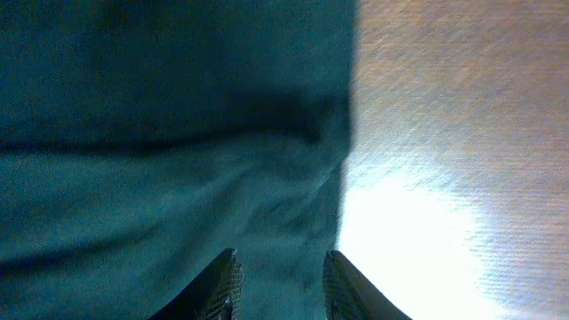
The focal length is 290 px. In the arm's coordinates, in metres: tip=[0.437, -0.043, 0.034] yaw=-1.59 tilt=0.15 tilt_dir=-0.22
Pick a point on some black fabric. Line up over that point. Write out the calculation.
Black fabric: pixel (174, 99)
Spot straight below the gripper: (279, 204)
Offset right in the image: about -0.046 m
Offset up in the image: about 0.049 m
Image right, in the arm's axes = (cos(yaw), sin(yaw)) = (cos(-1.59), sin(-1.59)) = (-0.019, -1.000)
Image up, in the arm's axes = (-sin(yaw), cos(yaw)) = (1.000, -0.019)
Move = offset right * image right + offset up * image up = -0.046 * (-0.019, -1.000) + 0.049 * (1.000, -0.019) = (0.050, 0.045) m
Target = tip + move = (0.437, -0.043) + (0.050, 0.045) = (0.487, 0.002) m
Length of the move = sqrt(0.050^2 + 0.045^2) = 0.067 m
Lined up already (within 0.02 m)? 0.067 >= 0.02, so no
